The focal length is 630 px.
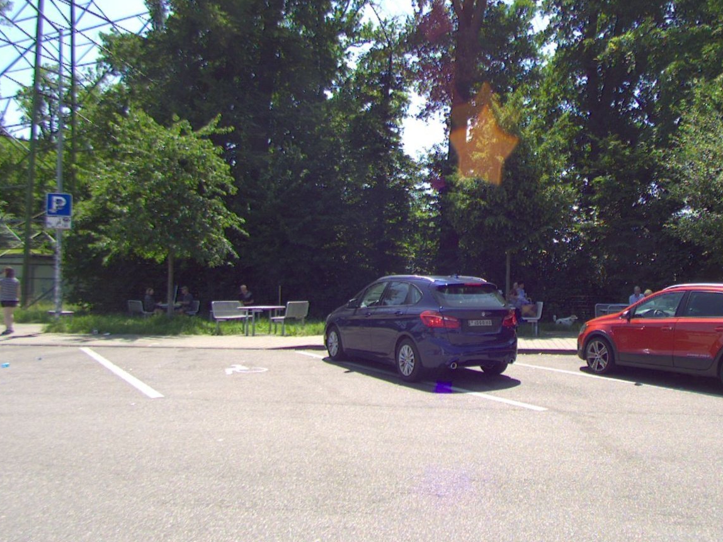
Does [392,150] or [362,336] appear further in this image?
[392,150]

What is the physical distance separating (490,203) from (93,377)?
1157cm

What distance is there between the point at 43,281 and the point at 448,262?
27.4 metres

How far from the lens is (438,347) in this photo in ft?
28.9

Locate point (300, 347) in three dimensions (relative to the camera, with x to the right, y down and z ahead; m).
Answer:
(-1.26, 1.57, 13.51)

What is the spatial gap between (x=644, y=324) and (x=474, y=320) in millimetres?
2680

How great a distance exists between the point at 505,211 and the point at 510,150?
5.64 ft

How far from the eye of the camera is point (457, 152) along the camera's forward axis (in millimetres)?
25708

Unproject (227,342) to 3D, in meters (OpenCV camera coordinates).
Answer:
(-3.02, 1.57, 14.73)

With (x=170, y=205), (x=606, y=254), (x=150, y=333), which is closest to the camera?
(x=150, y=333)

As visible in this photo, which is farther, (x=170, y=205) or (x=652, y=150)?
(x=652, y=150)

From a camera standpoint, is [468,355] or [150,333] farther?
[150,333]

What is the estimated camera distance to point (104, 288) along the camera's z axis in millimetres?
32538

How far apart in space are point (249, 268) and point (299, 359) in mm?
20739

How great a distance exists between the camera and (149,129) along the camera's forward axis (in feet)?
60.3

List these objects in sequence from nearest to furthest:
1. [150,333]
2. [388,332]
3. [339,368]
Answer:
1. [388,332]
2. [339,368]
3. [150,333]

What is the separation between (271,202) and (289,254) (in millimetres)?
2508

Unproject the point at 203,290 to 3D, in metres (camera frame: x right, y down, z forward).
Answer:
(-7.29, 0.89, 30.26)

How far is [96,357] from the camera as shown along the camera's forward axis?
12147 mm

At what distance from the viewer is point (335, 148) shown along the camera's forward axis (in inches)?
1207

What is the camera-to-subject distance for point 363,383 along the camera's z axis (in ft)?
29.7

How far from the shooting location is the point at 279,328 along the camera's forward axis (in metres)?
19.7

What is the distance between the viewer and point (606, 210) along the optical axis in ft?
85.9
